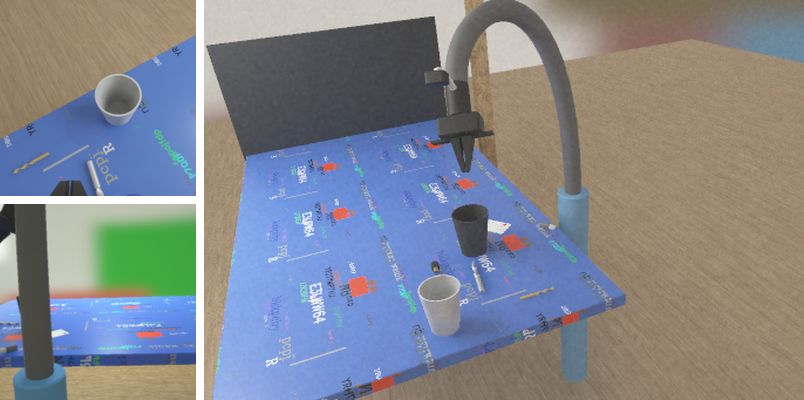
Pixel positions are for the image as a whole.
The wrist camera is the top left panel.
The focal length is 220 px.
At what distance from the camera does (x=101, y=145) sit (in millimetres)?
444

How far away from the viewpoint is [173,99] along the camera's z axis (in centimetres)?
47.2

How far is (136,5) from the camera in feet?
4.998

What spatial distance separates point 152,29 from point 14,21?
0.988 meters

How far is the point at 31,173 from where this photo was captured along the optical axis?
43.2 cm

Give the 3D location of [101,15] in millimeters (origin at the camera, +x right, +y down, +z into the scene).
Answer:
(25, -581, 1515)

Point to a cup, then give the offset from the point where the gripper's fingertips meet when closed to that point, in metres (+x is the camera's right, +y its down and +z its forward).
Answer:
(118, 98), offset (0.065, -0.065, 0.300)

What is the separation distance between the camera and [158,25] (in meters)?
1.439

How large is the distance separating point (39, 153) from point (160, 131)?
0.837 ft

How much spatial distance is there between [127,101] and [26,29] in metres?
1.302

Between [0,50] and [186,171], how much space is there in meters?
1.421

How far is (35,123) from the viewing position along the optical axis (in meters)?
0.475

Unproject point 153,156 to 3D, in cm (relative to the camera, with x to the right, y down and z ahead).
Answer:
(11.0, 11.6, 42.7)

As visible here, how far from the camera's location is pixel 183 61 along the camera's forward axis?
508 millimetres

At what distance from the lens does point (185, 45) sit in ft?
1.725
